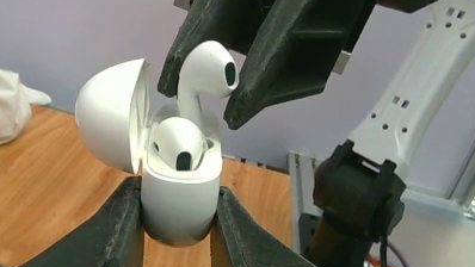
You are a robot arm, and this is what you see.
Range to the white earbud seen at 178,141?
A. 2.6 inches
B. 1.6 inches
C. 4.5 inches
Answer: C. 4.5 inches
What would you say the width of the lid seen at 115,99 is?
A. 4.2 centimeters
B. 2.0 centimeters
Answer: B. 2.0 centimeters
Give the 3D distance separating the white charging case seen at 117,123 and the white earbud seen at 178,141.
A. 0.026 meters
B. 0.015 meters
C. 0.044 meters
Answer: B. 0.015 meters
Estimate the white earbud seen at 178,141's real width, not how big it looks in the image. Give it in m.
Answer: 0.015 meters
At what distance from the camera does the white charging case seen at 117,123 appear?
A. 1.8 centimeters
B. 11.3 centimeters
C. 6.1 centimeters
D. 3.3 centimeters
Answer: B. 11.3 centimeters
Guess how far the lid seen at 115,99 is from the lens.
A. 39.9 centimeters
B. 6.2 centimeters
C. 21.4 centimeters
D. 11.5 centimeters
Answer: D. 11.5 centimeters
